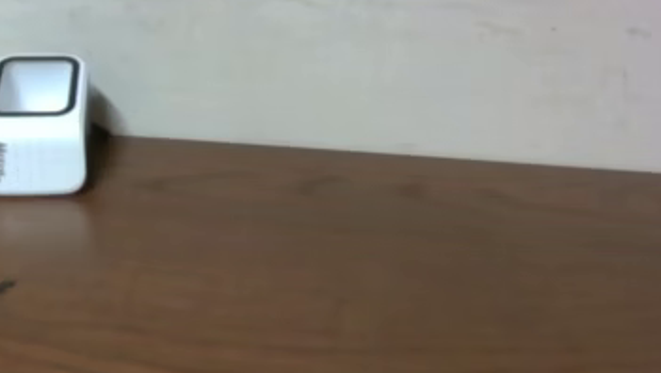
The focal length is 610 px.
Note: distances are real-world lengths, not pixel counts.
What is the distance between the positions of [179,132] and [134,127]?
46 mm

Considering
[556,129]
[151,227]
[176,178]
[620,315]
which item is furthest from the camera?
[556,129]

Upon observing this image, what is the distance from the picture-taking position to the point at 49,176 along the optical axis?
18.18 inches

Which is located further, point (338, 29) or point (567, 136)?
point (567, 136)

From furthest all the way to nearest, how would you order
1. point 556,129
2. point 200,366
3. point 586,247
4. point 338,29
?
point 556,129, point 338,29, point 586,247, point 200,366

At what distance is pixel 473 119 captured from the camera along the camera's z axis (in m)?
0.608

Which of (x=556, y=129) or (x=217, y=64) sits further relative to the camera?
(x=556, y=129)

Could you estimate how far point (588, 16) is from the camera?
1.871 feet

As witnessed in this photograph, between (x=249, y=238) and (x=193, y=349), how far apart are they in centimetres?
12.8

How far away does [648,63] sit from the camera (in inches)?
23.29

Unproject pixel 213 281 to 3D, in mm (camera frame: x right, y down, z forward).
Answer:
(-78, 63, 397)

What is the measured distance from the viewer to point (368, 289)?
16.22 inches

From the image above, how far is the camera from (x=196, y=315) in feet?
1.197

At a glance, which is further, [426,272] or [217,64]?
[217,64]

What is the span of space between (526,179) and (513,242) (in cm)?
12.4

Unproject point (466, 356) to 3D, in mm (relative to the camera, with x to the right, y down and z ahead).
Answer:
(76, 99, 364)

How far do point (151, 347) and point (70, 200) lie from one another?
19.3 cm

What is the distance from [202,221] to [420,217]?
176 millimetres

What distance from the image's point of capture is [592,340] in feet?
1.286

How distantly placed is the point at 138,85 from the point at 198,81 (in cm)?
6.0

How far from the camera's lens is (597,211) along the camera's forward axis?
0.551 m

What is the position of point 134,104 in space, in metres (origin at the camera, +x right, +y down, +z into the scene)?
(-0.193, -0.081, 0.587)

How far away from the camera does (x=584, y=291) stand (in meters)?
0.441
